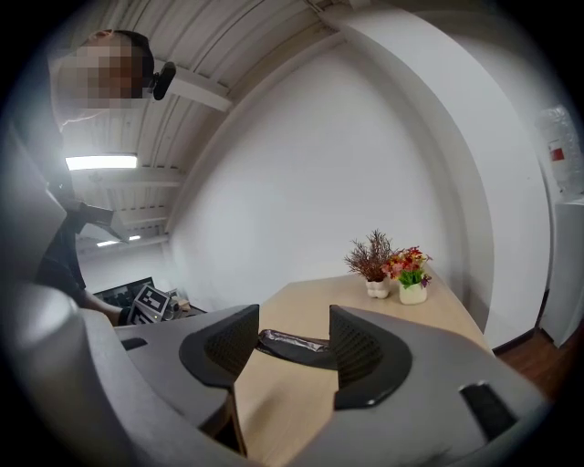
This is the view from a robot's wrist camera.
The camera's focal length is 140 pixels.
How far does the camera sit from the bag at 292,346?
Around 391 mm
From where this photo was taken, how far away is point 328,274?
Around 1004 mm
Give me the depth of point 405,200.
Around 680 mm
